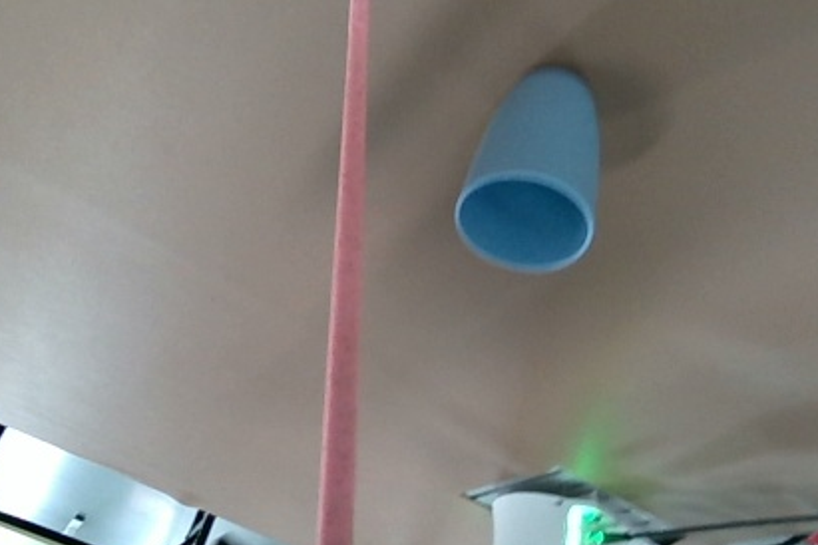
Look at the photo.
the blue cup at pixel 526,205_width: 2.7 inches.
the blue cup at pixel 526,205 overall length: 4.7 inches.
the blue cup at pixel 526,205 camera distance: 18.8 inches.
